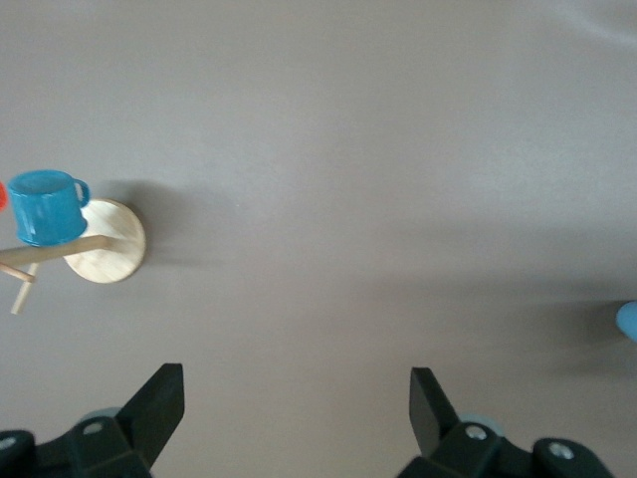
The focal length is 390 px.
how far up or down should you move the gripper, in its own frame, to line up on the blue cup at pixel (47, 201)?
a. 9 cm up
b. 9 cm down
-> a. 9 cm up
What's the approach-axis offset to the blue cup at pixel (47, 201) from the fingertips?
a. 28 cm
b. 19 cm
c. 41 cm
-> a. 28 cm
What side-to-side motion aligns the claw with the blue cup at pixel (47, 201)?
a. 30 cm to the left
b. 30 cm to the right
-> a. 30 cm to the left
